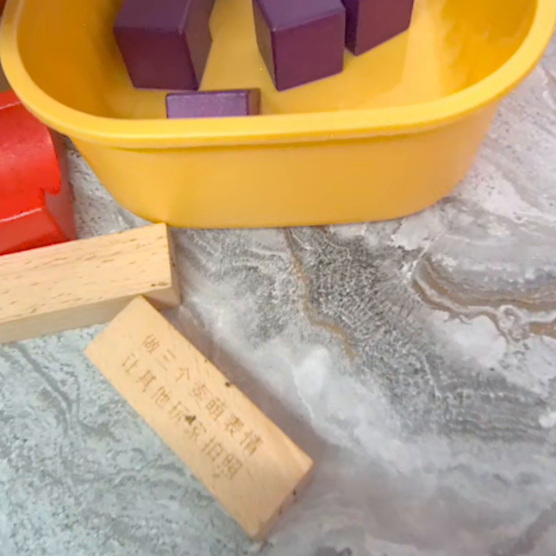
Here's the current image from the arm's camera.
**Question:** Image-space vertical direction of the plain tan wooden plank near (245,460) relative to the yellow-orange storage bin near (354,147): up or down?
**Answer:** down

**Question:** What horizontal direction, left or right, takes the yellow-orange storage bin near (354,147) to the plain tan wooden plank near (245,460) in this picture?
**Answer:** left

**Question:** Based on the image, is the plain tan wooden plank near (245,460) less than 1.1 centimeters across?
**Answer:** no

